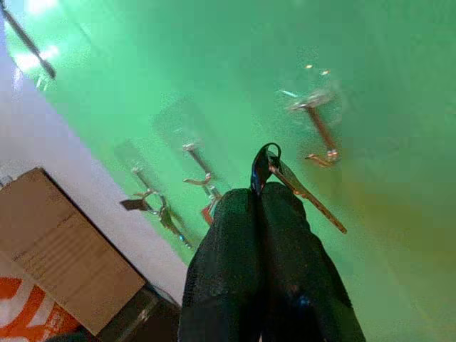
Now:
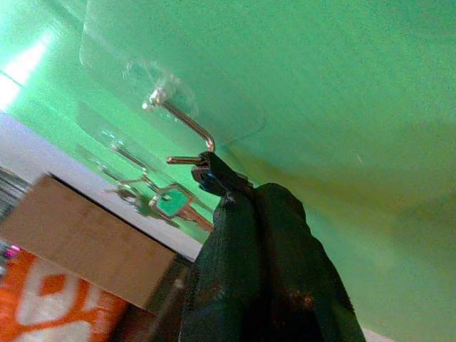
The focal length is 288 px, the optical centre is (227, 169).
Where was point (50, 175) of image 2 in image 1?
[42, 171]
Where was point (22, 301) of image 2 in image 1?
out of view
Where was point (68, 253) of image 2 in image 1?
[34, 257]
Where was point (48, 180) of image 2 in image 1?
[38, 176]
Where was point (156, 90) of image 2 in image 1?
moved
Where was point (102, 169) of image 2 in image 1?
[133, 176]
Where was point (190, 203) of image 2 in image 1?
hidden
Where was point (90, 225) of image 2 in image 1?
[67, 232]
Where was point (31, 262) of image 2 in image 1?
out of view
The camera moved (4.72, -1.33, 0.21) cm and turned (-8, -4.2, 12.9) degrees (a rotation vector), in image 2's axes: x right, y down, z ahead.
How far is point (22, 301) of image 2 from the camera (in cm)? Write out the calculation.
In image 1: out of view, so can't triangulate
Depth: about 71.2 cm
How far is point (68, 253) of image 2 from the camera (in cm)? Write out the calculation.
In image 1: (34, 257)
Lens distortion: small
With the camera's turn undone = (34, 257) rotated by (8, 4.2, -12.9) degrees = (88, 247)
Parallax in x = 88 - 68 = 20 px
Pixels from centre = 88 - 227 = -139 px
Depth = (focal length * move right - pixels from centre * move ahead) / parallax = (288 * 4.72 - (-139) * 0.21) / 20 = (1359.36 - (-29.19)) / 20 = 1388.55 / 20 = 69.4 cm
